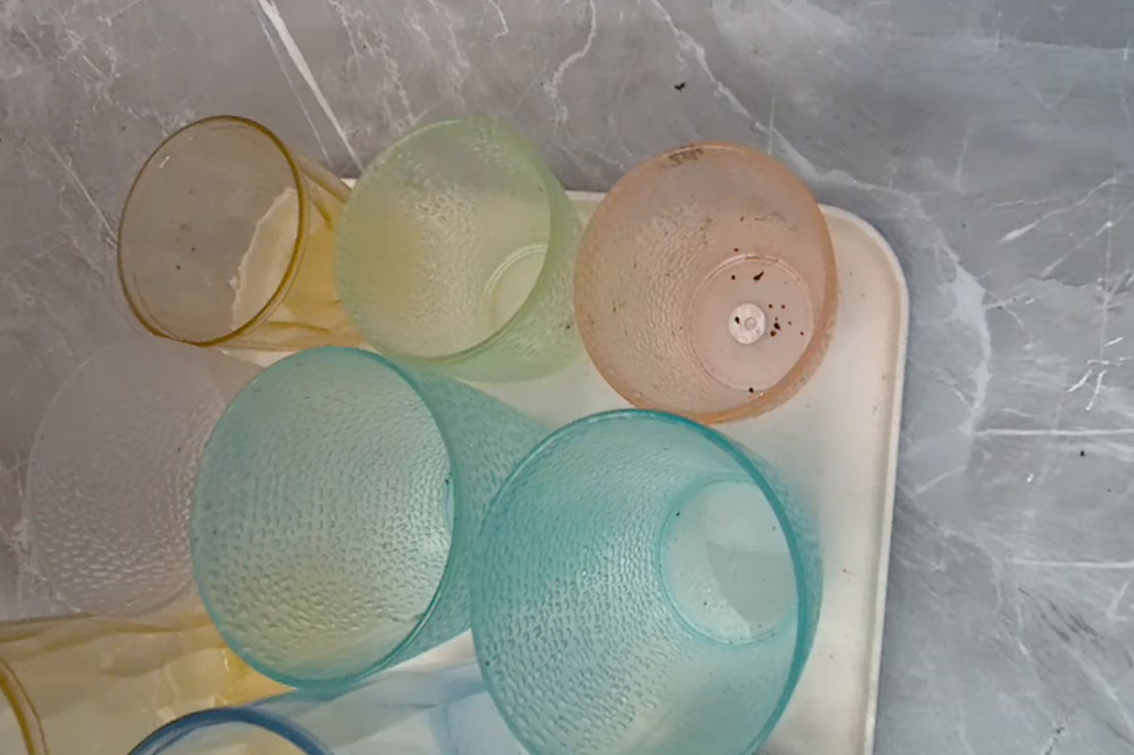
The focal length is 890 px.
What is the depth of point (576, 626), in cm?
20.1
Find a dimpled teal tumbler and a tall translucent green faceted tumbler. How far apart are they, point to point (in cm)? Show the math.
Dimpled teal tumbler: at (648, 554), depth: about 20.0 cm
Tall translucent green faceted tumbler: at (463, 224), depth: about 26.5 cm
Difference across the image: about 9.4 cm
Depth difference = 26.5 - 20.0 = 6.5 cm
Distance = sqrt(difference across the image^2 + depth difference^2) = sqrt(9.4^2 + 6.5^2) = 11.4 cm
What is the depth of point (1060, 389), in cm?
29.0
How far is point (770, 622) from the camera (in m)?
0.190
